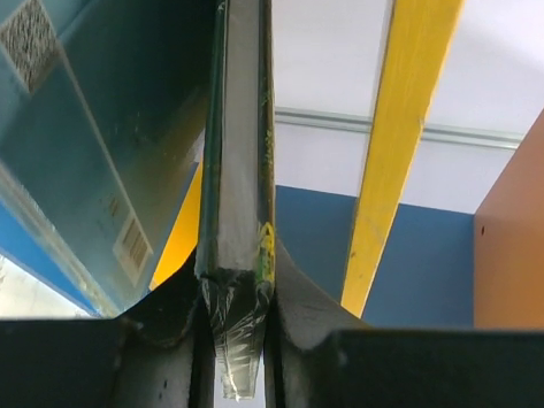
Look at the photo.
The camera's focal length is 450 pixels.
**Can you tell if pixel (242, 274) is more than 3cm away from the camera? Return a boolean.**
true

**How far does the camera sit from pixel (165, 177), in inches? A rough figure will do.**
approx. 8in

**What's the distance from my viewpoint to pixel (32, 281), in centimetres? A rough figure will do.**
approx. 39cm

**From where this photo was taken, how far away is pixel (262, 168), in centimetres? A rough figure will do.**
approx. 9cm

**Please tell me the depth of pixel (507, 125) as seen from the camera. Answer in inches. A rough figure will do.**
approx. 34in

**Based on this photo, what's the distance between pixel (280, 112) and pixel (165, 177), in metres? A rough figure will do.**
approx. 0.80m

